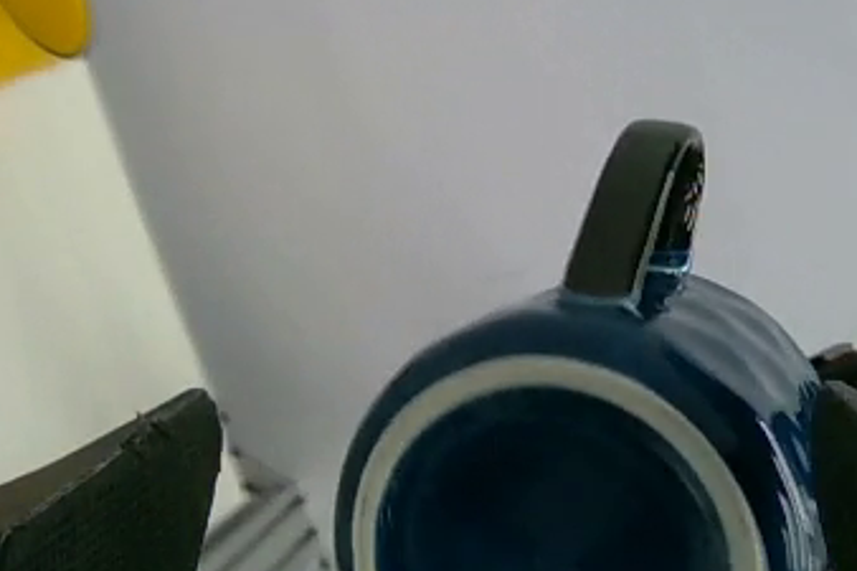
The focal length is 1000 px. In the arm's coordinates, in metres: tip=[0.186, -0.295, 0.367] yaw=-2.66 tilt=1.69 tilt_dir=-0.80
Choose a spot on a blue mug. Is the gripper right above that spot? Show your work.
Blue mug: at (579, 544)
Going straight down, the gripper lands at: (505, 407)
Offset right in the picture ≈ 0.027 m
Offset up in the picture ≈ -0.004 m
Picture right, in the arm's axes = (cos(yaw), sin(yaw)) = (cos(-2.66), sin(-2.66)) = (-0.886, -0.463)
Picture up, in the arm's axes = (-sin(yaw), cos(yaw)) = (0.463, -0.886)
Move = offset right * picture right + offset up * picture up = 0.027 * (-0.886, -0.463) + (-0.004) * (0.463, -0.886) = (-0.026, -0.009) m
New position = tip + move = (0.186, -0.295) + (-0.026, -0.009) = (0.160, -0.304) m
Distance to move = sqrt((-0.026)^2 + (-0.009)^2) = 0.028 m
Lined up (within 0.02 m)? 0.028 >= 0.02, so no
